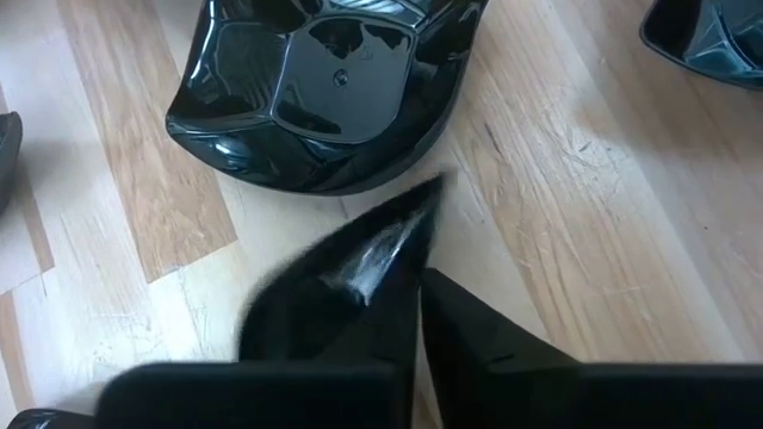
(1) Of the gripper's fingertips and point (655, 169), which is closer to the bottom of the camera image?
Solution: the gripper's fingertips
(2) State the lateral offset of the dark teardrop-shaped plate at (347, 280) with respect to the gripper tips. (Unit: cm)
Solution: left by 2.1 centimetres
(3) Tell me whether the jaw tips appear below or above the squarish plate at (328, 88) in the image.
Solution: below
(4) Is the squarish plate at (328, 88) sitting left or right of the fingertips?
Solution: left
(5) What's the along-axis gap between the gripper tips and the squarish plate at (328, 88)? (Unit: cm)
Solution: approximately 4.2 centimetres
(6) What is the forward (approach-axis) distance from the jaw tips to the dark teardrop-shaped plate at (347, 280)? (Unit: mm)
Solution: approximately 8 millimetres
